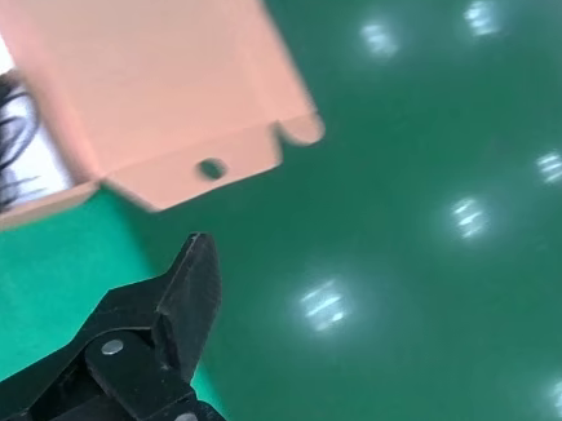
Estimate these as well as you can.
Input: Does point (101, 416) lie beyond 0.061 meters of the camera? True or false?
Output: True.
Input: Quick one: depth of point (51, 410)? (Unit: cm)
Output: ~10 centimeters.
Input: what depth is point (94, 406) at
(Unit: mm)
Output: ~102 millimeters.
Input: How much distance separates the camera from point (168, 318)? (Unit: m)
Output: ~0.12 meters.
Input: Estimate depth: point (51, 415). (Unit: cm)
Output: ~10 centimeters.
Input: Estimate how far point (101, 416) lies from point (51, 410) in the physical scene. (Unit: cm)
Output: ~1 centimeter.
